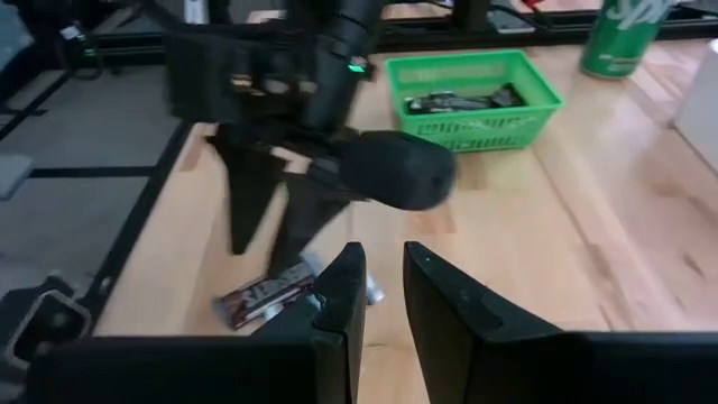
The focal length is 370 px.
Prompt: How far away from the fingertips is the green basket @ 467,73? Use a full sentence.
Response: The green basket @ 467,73 lies roughly 35.9 cm from the fingertips.

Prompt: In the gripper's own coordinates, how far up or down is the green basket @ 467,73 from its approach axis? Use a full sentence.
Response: The up/down offset of the green basket @ 467,73 from the tool axis, in the gripper's frame, is 4.3 cm up.

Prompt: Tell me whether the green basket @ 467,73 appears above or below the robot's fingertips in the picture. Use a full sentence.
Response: In the picture, the green basket @ 467,73 is above the robot's fingertips.

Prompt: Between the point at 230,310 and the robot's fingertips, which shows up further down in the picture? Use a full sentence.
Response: The point at 230,310 is further down in the picture.

